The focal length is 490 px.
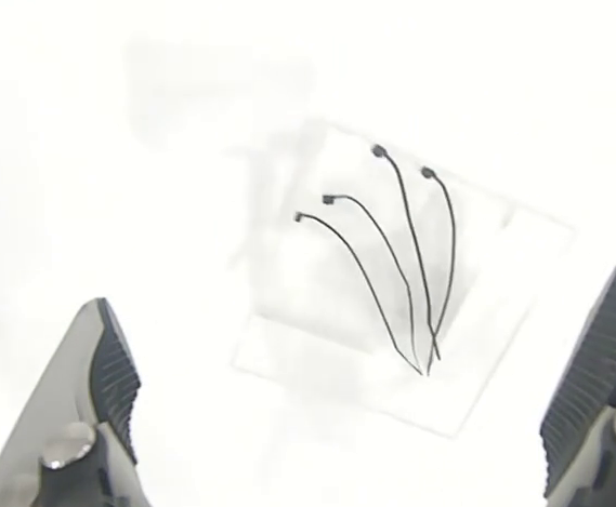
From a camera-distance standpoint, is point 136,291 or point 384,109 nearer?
point 384,109

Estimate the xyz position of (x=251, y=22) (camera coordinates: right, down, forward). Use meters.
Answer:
(-0.019, -0.082, 0.177)

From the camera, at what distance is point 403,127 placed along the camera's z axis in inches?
7.35

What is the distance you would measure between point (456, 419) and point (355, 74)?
16.4 cm

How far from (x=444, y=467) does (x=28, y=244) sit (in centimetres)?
21.4

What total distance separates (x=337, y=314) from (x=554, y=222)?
3.98 inches

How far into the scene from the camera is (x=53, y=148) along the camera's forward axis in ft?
0.625

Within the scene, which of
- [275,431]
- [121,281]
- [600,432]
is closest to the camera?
[600,432]

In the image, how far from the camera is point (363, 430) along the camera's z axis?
0.750 ft

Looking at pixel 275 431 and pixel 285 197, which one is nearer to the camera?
pixel 285 197

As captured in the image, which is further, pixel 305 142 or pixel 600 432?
pixel 305 142

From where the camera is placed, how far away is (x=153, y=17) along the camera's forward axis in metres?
0.177

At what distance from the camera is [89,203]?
0.645ft

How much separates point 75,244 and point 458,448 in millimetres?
198

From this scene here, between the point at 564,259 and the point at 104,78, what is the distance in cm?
19.8

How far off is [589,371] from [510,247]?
119 millimetres

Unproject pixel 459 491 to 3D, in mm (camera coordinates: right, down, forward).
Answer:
(80, 124, 239)

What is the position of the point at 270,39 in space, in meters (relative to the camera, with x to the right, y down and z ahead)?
(-0.012, -0.077, 0.178)

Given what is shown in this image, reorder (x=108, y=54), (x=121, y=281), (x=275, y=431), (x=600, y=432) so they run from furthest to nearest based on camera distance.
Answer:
1. (x=275, y=431)
2. (x=121, y=281)
3. (x=108, y=54)
4. (x=600, y=432)

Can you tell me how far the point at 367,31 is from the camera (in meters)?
0.177

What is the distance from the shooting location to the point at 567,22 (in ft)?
0.572

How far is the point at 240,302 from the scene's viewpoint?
209 millimetres

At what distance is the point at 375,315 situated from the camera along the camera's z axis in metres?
0.210
